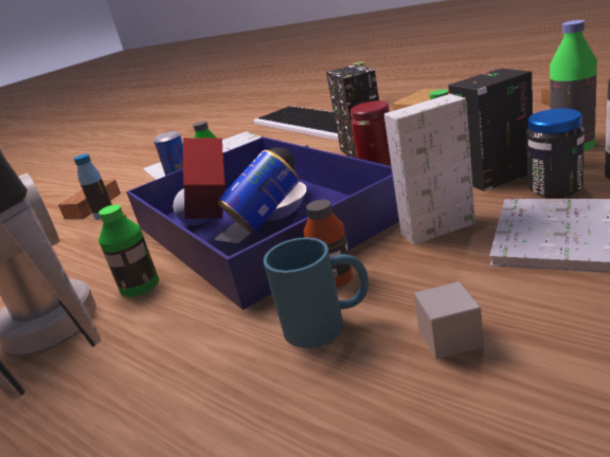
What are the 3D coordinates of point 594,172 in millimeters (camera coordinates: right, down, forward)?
(434, -84, 797)

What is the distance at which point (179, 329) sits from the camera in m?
0.65

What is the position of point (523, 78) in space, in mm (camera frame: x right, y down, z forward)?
(319, -219, 768)

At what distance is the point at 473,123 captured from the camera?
2.549ft

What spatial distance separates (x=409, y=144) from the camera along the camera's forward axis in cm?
65.4

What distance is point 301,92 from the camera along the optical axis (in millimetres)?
1724

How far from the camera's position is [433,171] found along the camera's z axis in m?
0.68

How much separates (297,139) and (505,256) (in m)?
0.73

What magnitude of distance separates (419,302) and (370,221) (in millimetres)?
240

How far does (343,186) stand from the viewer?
2.955 feet

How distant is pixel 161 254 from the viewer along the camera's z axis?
84.8 centimetres

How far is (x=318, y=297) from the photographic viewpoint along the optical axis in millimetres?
545

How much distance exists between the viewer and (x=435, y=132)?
25.97 inches

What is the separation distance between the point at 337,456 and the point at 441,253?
1.068 feet

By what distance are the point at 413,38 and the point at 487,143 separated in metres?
1.60

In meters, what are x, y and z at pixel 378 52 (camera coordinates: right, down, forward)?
(0.296, -0.711, 2.095)
